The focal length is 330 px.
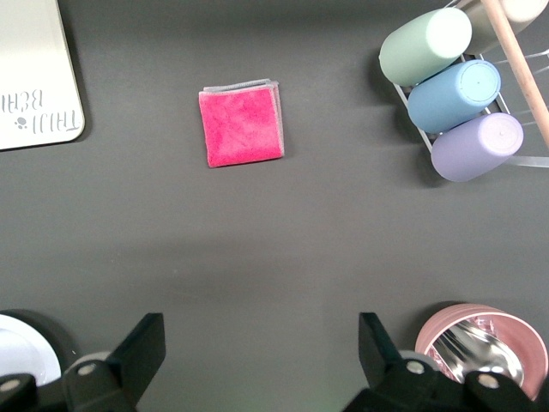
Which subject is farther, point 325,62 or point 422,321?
point 422,321

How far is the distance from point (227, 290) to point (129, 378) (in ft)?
1.550

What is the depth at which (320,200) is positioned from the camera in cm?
55.1

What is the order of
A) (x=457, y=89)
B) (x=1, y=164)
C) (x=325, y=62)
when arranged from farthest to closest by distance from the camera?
(x=1, y=164) > (x=325, y=62) > (x=457, y=89)

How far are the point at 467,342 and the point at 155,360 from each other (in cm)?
55.1

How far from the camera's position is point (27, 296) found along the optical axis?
590 mm

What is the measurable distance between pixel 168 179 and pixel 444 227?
1.536 feet

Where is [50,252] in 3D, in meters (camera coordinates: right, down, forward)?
(-0.396, 0.079, 0.574)

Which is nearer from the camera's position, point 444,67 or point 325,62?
point 444,67

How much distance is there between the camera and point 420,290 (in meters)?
0.577

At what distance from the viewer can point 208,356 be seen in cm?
60.6

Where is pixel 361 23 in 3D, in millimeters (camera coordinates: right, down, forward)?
(129, -279, 501)

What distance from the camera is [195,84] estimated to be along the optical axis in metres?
0.518

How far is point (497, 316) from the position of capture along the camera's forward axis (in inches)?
20.70

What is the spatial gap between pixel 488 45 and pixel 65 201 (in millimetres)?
674

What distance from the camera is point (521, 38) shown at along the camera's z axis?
19.67 inches

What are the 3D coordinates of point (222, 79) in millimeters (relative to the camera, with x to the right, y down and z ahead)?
(-85, -200, 516)

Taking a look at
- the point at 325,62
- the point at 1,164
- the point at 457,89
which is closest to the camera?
the point at 457,89

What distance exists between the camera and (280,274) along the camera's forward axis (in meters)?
0.576

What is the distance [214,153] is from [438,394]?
18.65 inches

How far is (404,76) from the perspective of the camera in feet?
1.430

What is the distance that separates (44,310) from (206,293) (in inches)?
11.75
